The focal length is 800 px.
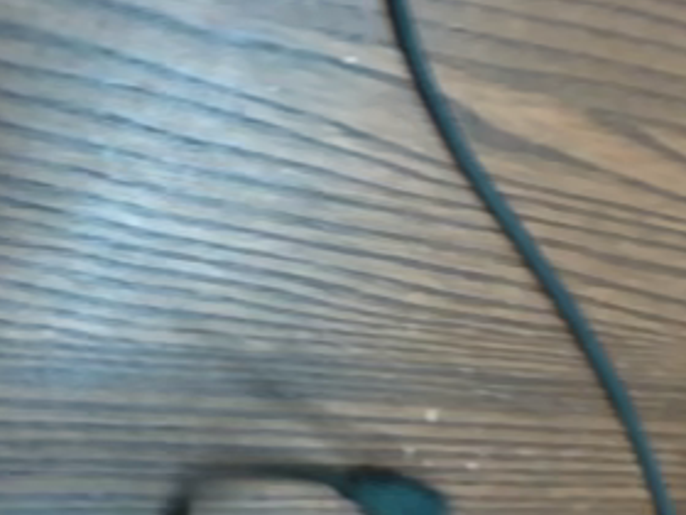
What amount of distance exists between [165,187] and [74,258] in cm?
2.3

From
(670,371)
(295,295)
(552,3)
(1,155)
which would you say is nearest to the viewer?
(1,155)

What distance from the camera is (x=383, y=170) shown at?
0.614 ft

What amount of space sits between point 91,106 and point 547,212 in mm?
114

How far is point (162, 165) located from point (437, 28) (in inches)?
2.87

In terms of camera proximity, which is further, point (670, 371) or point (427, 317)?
point (670, 371)

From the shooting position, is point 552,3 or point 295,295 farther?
point 552,3

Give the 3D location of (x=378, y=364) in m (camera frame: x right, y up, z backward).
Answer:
(0.009, -0.026, -0.190)

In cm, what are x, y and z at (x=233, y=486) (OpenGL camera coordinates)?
(-2.4, -5.1, -17.7)

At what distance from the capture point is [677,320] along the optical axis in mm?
230

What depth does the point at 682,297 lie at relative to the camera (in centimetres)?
23.0

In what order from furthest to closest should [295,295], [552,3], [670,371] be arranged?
[670,371] → [552,3] → [295,295]

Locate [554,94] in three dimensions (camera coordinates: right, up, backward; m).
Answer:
(0.056, 0.042, -0.206)

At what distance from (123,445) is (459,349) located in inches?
3.25

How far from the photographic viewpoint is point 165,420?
170 mm

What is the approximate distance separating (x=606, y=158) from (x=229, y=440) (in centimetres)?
12.4

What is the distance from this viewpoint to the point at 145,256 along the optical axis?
6.55 inches

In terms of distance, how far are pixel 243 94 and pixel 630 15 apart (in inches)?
4.44

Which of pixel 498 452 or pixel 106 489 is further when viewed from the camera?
pixel 498 452

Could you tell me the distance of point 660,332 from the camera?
22.7 centimetres

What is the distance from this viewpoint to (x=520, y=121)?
20.2 centimetres

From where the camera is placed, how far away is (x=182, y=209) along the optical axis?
169 mm

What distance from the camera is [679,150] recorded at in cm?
22.5
